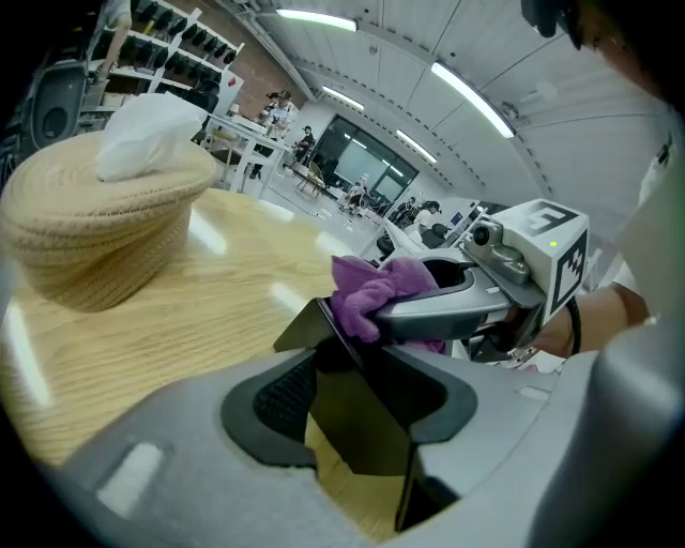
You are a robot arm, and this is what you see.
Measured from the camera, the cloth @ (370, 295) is 11.4 centimetres away.
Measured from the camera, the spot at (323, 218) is 301.5 centimetres away.
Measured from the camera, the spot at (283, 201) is 249.4 centimetres away.
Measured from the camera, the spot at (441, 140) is 282.8 centimetres away.
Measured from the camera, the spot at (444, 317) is 10.4 centimetres away.
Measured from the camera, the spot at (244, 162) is 117.6 centimetres away.
